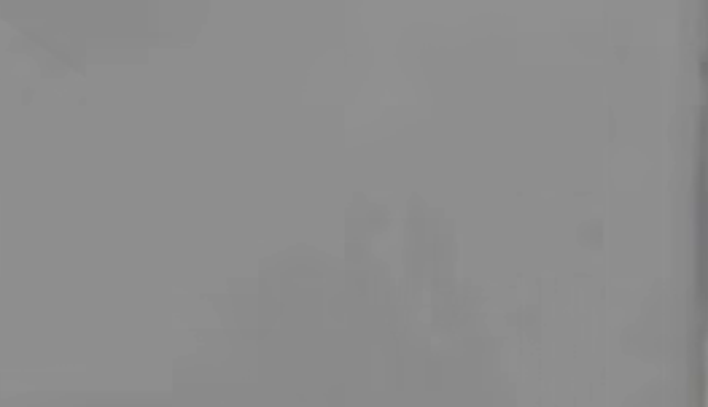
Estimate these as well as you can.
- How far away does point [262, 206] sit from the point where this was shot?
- 60.6 centimetres
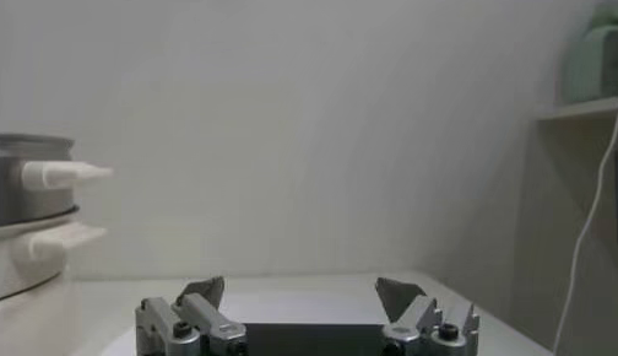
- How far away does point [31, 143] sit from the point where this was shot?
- 32.0 centimetres
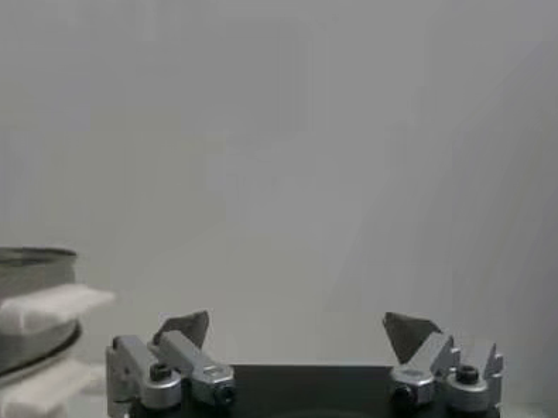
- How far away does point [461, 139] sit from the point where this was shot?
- 60.2 centimetres
